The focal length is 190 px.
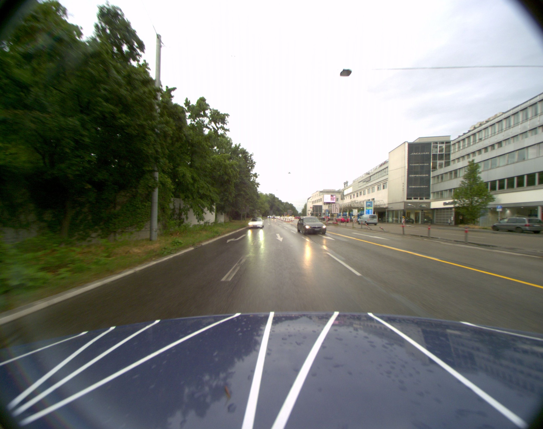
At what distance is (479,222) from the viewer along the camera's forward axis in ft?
103

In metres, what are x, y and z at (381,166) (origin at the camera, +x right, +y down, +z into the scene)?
(33.14, -15.43, 58.11)

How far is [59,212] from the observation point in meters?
8.28

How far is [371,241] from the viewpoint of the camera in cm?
1165

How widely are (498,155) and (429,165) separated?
51.4ft

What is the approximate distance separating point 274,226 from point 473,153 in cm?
4253

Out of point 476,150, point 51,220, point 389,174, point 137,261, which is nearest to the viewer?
point 137,261

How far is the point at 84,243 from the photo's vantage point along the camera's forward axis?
9.00m

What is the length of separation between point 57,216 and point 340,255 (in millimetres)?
12171

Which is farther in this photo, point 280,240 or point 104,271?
point 280,240

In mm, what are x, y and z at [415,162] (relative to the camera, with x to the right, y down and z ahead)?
(32882, -12387, 43830)

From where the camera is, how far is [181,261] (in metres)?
7.49

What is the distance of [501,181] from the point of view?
3001 cm

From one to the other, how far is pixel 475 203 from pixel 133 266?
1591 inches

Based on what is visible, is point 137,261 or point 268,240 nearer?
point 137,261

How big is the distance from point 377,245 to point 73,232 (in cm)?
1469

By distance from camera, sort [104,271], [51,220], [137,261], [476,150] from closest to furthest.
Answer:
[104,271]
[137,261]
[51,220]
[476,150]

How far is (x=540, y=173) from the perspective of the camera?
79.7 feet

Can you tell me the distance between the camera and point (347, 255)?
7.76 meters

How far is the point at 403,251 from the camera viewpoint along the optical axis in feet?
28.2

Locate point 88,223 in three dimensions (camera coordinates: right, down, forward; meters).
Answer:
(-8.80, 0.32, 9.09)

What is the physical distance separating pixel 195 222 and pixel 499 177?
42042mm

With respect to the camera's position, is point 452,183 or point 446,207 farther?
point 446,207
